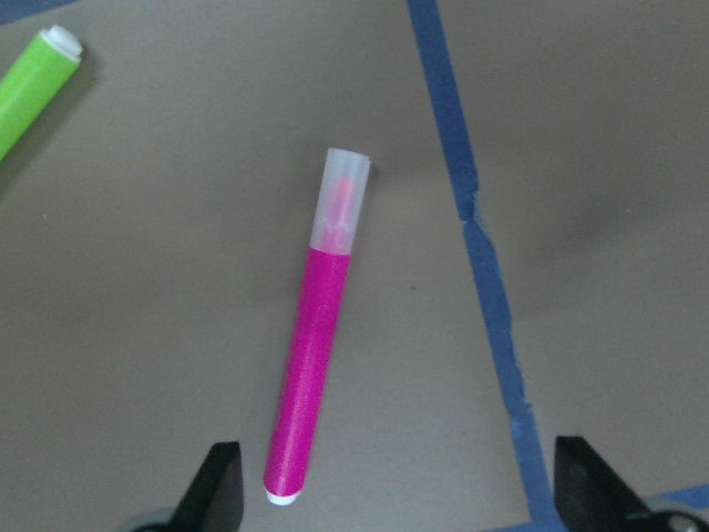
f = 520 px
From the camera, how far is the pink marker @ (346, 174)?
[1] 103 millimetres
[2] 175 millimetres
[2]
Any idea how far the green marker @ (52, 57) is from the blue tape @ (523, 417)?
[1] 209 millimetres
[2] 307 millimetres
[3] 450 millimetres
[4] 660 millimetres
[1]
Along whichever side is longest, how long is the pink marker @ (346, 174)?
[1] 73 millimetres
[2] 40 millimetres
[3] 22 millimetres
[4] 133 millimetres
[4]
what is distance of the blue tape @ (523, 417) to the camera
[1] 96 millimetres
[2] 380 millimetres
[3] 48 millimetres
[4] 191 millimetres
[4]
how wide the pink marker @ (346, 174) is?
14 millimetres
